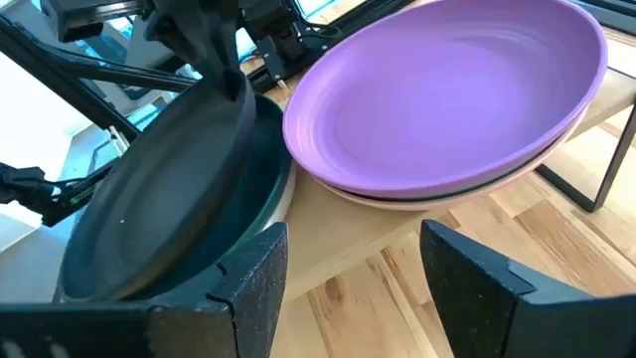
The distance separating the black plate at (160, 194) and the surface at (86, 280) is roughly 3 inches.
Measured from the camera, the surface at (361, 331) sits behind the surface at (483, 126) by 5 inches.
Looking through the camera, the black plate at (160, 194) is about 11 inches away.
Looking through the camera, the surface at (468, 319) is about 3 inches away.
